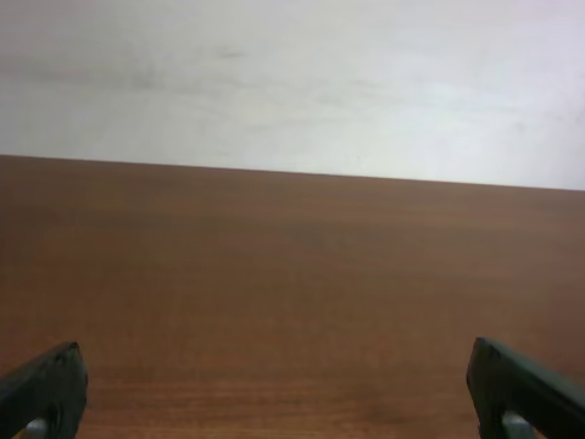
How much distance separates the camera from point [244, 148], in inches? around 24.1 in
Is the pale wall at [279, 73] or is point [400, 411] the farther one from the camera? the pale wall at [279, 73]
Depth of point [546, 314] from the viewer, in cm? around 39.2 cm
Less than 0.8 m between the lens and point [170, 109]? yep
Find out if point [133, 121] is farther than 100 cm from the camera nope
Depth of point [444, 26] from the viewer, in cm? around 54.8 cm
